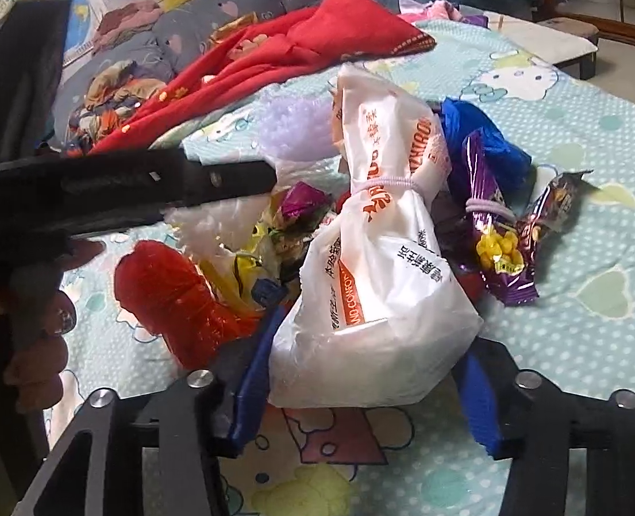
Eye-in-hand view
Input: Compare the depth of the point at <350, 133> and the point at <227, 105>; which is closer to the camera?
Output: The point at <350, 133>.
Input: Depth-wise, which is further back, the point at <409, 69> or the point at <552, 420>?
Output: The point at <409, 69>.
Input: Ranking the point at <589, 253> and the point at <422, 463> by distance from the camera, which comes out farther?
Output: The point at <589, 253>.
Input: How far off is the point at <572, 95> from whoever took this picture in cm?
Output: Approximately 21.0 centimeters.
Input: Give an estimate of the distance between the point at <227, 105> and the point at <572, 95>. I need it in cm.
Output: Approximately 46.1 centimeters.
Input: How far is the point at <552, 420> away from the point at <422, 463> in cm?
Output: Approximately 6.9 centimeters.
